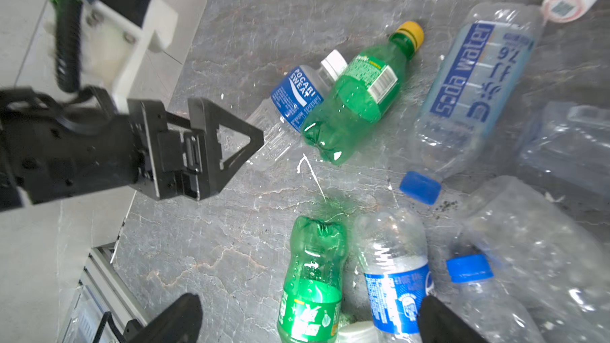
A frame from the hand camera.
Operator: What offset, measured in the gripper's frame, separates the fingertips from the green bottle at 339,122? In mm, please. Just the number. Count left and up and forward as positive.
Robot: (-32, +32, +155)
